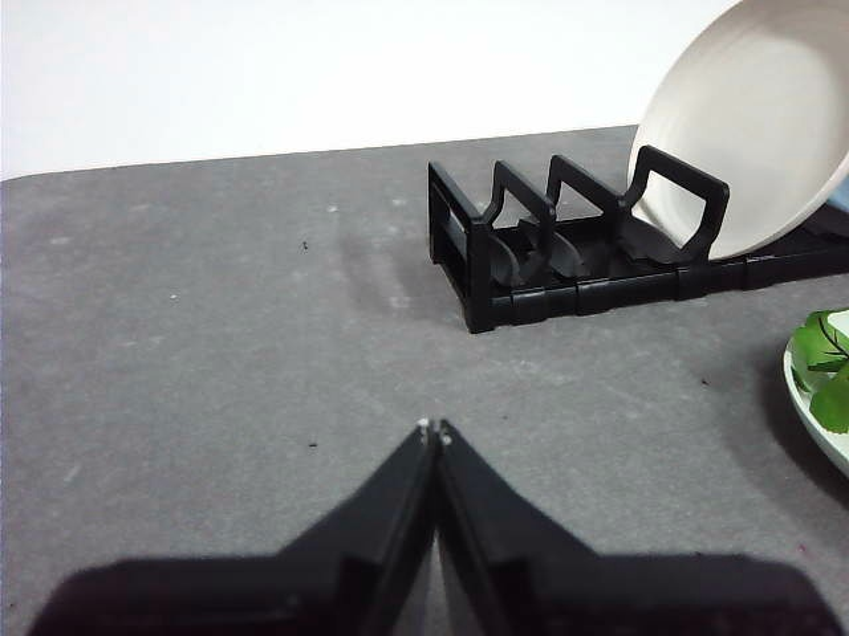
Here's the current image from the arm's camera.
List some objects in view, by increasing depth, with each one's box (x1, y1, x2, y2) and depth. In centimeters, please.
1. black dish rack: [428, 146, 849, 333]; 41.3 cm
2. white plate: [630, 0, 849, 260]; 43.6 cm

